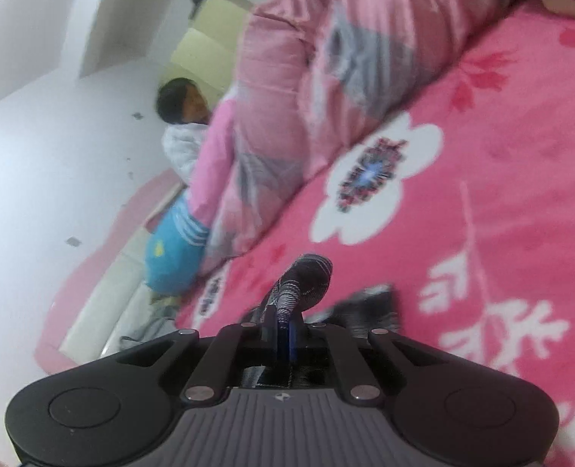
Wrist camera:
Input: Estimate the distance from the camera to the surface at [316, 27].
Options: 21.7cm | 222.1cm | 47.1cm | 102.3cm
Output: 47.1cm
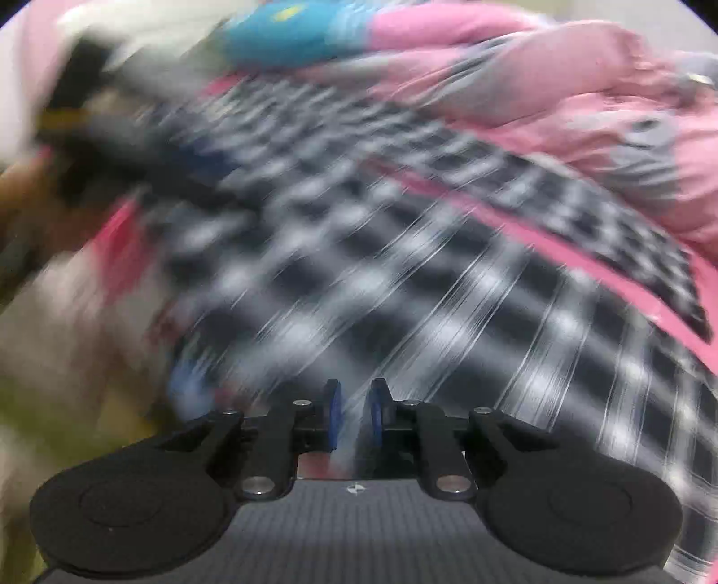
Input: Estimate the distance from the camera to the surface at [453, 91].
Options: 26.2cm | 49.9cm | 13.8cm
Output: 49.9cm
